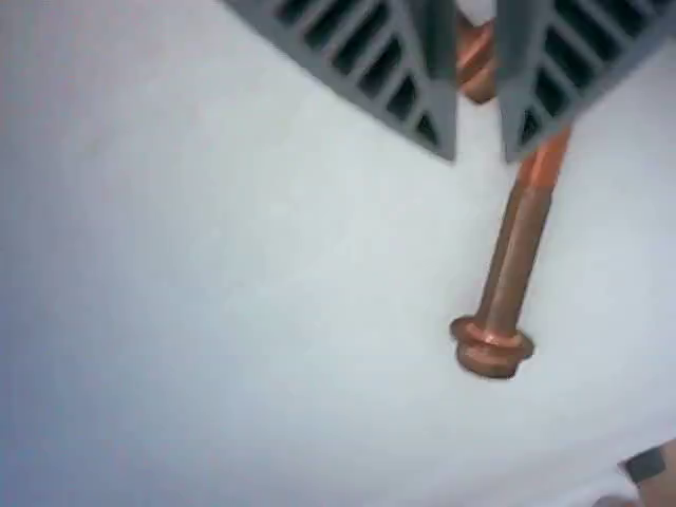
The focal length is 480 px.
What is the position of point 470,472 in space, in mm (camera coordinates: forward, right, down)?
(192, 57, 90)

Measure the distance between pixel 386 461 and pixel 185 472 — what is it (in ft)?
0.276

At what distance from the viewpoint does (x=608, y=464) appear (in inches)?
7.38

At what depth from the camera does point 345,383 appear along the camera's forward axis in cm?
21.0

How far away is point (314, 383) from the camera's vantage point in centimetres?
21.2

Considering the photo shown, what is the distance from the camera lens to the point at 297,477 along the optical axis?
19.8cm

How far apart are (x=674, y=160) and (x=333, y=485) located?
0.205m

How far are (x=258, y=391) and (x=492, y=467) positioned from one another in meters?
0.101

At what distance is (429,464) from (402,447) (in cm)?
1.2

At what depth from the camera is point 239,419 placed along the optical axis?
209mm

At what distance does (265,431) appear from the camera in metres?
0.206

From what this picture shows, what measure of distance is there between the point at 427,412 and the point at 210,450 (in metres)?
0.093

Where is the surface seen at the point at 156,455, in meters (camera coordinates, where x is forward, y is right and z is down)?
(0.207, -0.073, 0.089)

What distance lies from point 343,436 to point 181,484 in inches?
2.78

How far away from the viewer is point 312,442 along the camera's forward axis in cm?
20.3

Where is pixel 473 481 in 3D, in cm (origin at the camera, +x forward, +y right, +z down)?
(19.1, 5.8, 9.2)

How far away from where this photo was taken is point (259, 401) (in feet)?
0.693

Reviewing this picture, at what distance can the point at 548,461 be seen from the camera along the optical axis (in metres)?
0.191
